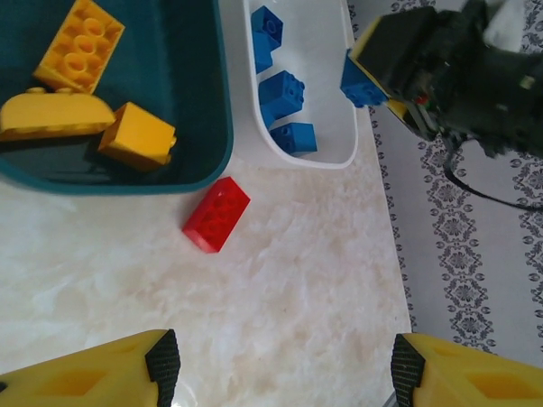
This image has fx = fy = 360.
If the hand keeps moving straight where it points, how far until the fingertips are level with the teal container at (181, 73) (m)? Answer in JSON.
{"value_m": 0.257}

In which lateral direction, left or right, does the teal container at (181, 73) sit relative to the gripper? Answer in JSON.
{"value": "left"}

